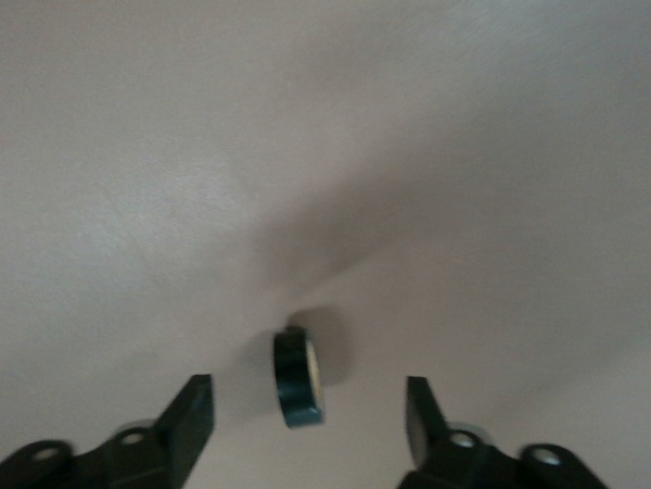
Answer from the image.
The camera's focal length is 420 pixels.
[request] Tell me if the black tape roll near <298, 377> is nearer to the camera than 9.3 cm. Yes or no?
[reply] no
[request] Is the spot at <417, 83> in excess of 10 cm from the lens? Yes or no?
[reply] yes
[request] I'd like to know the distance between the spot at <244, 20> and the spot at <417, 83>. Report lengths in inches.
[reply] 3.7
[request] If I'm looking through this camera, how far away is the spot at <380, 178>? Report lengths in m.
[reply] 0.235
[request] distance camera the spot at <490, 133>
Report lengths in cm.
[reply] 23.1
